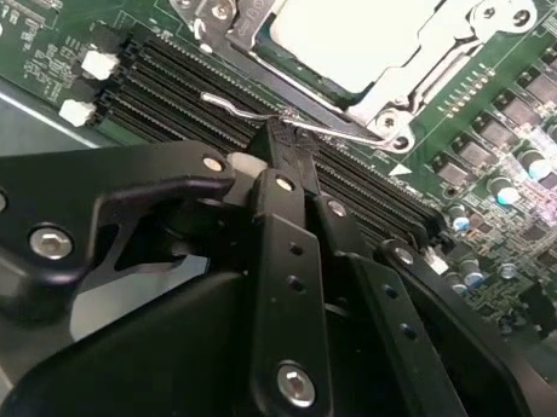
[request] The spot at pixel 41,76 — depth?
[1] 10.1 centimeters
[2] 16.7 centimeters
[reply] [2] 16.7 centimeters
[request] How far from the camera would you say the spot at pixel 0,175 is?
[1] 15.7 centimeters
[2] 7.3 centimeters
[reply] [2] 7.3 centimeters
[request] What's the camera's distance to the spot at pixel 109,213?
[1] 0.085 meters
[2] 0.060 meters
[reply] [1] 0.085 meters
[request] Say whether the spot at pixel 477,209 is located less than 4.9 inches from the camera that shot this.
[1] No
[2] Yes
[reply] [1] No
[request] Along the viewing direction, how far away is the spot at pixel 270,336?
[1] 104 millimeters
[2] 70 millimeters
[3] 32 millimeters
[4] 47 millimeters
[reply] [2] 70 millimeters
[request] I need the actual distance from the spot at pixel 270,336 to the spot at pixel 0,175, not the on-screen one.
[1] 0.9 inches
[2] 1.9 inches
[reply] [2] 1.9 inches
